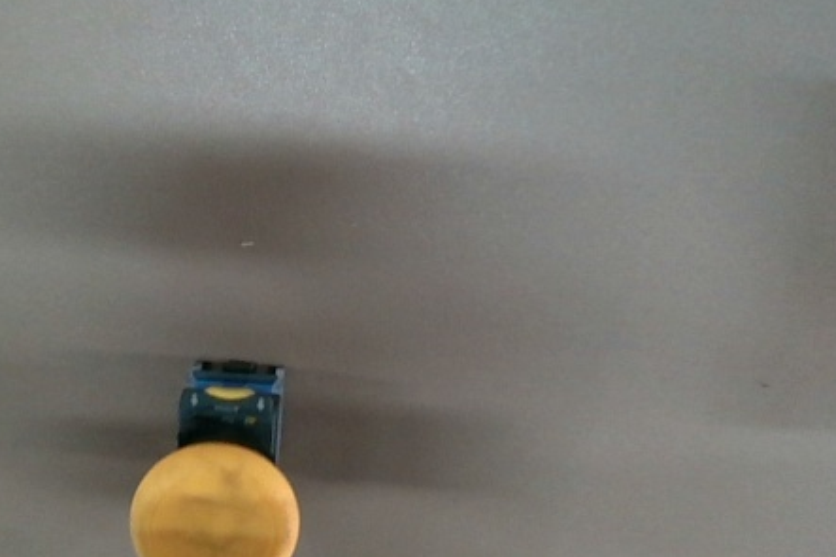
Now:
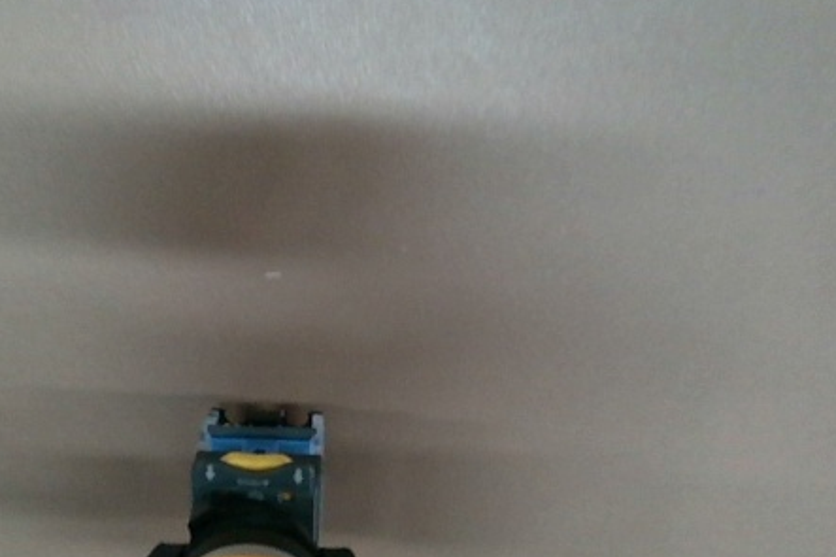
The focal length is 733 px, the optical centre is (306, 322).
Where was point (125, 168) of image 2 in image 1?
[128, 154]
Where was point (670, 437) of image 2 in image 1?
[570, 386]
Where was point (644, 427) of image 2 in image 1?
[548, 378]
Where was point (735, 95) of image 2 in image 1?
[616, 109]
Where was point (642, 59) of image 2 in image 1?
[543, 78]
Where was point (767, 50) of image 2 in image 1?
[640, 74]
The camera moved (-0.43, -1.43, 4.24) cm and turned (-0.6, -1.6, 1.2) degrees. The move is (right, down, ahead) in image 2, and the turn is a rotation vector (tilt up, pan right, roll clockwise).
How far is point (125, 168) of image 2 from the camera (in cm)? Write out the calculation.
Same point in image 1: (128, 154)
Lens distortion: small
With the camera's turn undone = (128, 154) rotated by (0.6, 1.6, -1.2) degrees = (146, 151)
Shift in x = 146 − 125 = 21 px
Pixels from centre = 146 − 306 = -160 px
Depth = (focal length × move right − pixels from centre × move ahead) ÷ shift = (733 × (-0.43) − (-160) × 4.24) ÷ 21 = (-315.19 − (-678.4)) ÷ 21 = 363.21 ÷ 21 = 17.3 cm
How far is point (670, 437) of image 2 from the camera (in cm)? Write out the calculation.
Same point in image 1: (570, 386)
Lens distortion: small
With the camera's turn undone = (570, 386) rotated by (0.6, 1.6, -1.2) degrees = (594, 373)
Shift in x = 594 − 670 = -76 px
Pixels from centre = 594 − 306 = 288 px
Depth = (focal length × move right − pixels from centre × move ahead) ÷ shift = (733 × (-0.43) − 288 × 4.24) ÷ (-76) = (-315.19 − 1221.12) ÷ (-76) = -1536.31 ÷ (-76) = 20.2 cm
